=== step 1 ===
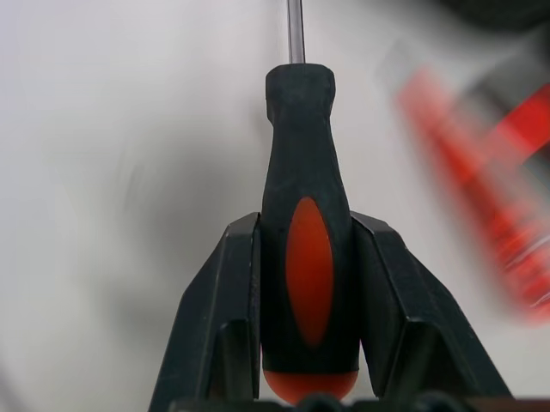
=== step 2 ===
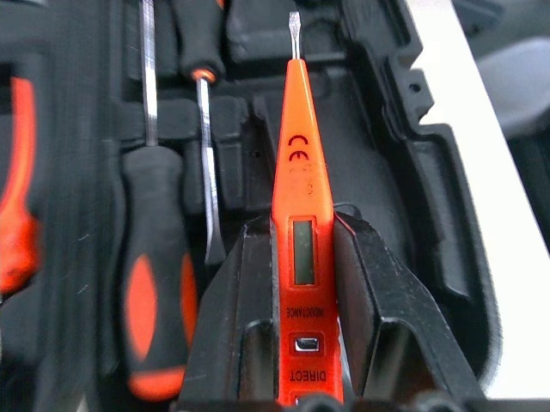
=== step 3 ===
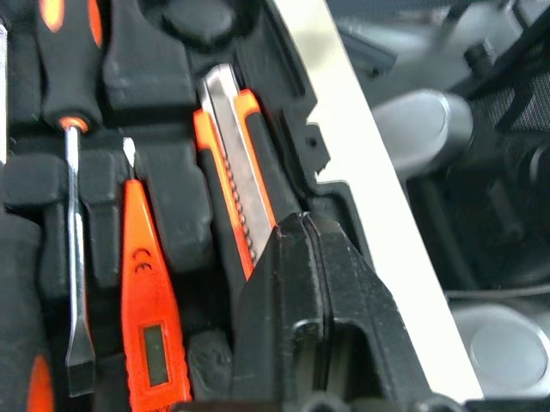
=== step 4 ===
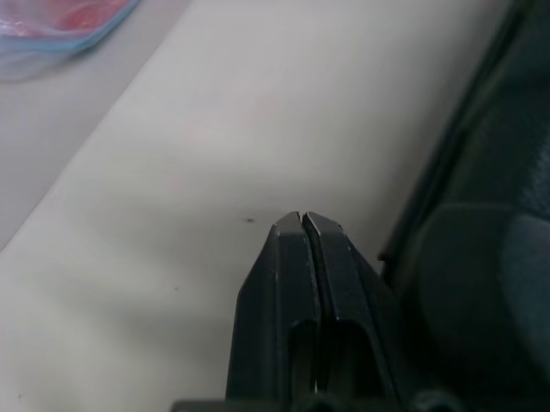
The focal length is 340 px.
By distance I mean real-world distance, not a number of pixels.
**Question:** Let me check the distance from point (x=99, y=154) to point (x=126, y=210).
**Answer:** Somewhere around 3.5 cm.

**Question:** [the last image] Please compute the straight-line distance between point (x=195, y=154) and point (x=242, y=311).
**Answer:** Roughly 8.7 cm.

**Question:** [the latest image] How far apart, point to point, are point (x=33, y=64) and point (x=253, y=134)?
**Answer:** 13.6 cm or so.

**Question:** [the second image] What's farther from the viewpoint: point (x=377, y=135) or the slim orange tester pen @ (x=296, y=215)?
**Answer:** Probably point (x=377, y=135).

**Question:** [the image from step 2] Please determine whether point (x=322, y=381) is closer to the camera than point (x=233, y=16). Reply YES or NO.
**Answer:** YES

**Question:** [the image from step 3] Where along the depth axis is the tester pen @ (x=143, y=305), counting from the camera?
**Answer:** Its depth is about 10.6 cm.

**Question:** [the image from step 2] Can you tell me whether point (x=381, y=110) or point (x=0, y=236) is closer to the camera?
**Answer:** Point (x=0, y=236) is closer.

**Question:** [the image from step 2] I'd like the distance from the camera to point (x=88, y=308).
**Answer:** Close to 10.9 cm.

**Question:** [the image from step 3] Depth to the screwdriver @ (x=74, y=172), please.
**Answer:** Roughly 11.9 cm from the viewpoint.

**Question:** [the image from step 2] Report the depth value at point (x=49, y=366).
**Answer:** 10.4 cm, roughly.

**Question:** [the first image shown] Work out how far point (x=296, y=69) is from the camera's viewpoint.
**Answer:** Depth: 10.1 cm.

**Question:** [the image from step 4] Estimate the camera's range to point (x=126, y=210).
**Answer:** Estimated at 12.9 cm.

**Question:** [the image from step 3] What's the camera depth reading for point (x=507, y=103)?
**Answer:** About 44.5 cm.

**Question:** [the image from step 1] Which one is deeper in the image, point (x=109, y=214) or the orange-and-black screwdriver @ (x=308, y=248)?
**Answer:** That would be point (x=109, y=214).

